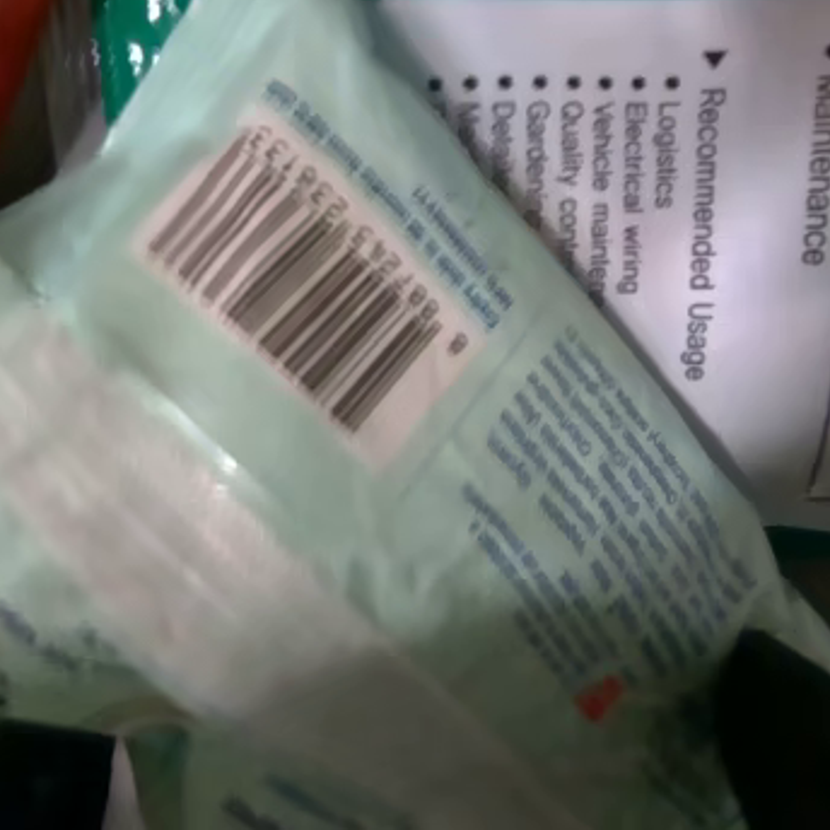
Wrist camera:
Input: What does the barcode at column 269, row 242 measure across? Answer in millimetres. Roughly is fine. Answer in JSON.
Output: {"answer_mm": 18}
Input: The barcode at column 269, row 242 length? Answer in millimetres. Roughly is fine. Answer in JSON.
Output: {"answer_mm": 31}
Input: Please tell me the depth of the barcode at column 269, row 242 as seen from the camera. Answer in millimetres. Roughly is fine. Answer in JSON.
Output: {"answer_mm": 76}
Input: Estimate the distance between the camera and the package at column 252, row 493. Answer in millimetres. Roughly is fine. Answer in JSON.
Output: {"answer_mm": 74}
